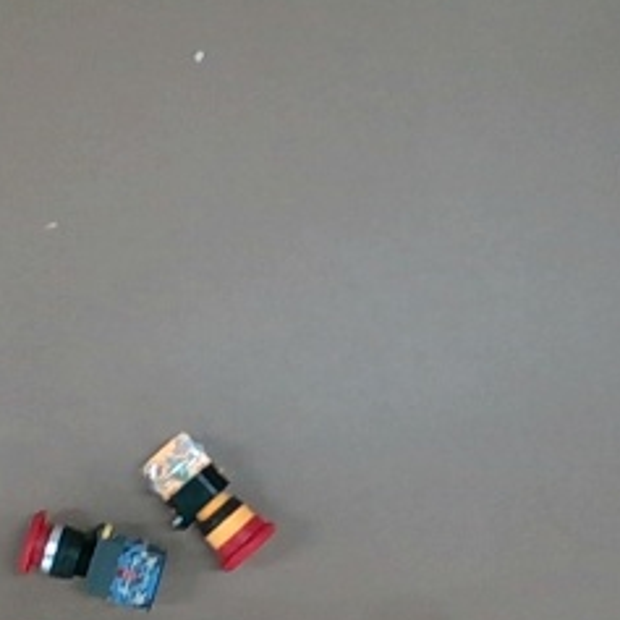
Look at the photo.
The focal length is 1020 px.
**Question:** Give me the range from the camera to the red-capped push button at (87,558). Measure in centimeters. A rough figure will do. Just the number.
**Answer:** 56

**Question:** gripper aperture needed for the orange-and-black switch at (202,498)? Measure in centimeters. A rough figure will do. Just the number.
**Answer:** 4

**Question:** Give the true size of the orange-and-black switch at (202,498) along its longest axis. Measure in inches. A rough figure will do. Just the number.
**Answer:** 3

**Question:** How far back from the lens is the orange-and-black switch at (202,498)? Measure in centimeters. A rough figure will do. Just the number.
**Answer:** 56

